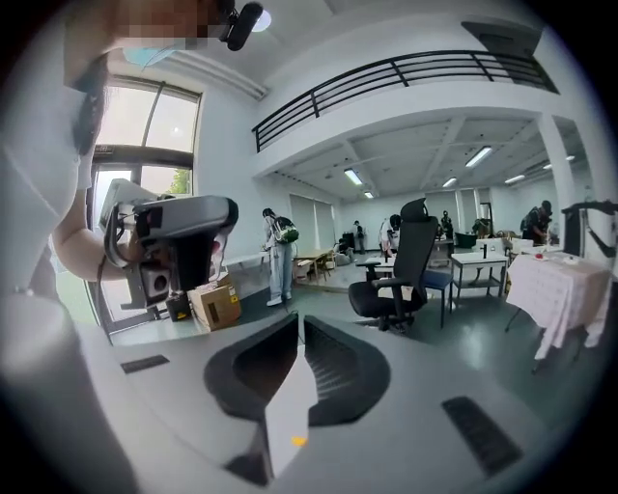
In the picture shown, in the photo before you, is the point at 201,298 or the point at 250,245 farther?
the point at 250,245

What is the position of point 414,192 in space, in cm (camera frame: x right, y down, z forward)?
(382.6, -184.8, 417.8)

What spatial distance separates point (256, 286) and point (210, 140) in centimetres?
276.3

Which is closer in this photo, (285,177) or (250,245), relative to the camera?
(250,245)

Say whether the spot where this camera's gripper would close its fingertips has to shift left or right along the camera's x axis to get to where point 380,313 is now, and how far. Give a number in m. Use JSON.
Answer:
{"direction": "right", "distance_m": 0.515}

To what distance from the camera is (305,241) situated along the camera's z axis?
14.063ft

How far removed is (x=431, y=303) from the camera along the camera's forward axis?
145.0 cm

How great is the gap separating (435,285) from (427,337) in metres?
0.554

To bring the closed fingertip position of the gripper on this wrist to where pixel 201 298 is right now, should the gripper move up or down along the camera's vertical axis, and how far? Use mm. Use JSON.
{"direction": "down", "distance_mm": 531}

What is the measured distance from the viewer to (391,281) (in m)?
0.748

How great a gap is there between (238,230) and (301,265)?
1.790 meters

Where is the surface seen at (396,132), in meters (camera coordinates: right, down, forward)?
(1.498, -1.839, 1.780)

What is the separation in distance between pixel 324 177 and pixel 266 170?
1.765 m

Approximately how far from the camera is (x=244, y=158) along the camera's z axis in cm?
247.4

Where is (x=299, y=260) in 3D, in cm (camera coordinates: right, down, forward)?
(-10.1, 33.9, 345.2)

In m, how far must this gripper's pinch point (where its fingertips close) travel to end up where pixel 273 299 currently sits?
2.216

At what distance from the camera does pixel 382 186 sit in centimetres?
433.0

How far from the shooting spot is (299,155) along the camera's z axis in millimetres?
2133

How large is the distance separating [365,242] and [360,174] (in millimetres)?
2729

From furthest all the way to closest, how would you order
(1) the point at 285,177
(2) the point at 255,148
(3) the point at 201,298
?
(1) the point at 285,177, (2) the point at 255,148, (3) the point at 201,298

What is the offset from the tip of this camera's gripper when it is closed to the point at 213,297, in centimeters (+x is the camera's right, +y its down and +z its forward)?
(-104.3, 55.2, 138.9)

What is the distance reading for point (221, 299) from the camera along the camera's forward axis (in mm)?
1571

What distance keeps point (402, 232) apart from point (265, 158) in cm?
245.6

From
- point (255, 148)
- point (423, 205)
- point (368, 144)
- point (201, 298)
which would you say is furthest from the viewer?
point (255, 148)

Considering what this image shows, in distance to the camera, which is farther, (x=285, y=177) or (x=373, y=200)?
(x=373, y=200)

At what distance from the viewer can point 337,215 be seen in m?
5.439

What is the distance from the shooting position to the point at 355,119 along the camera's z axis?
4.806ft
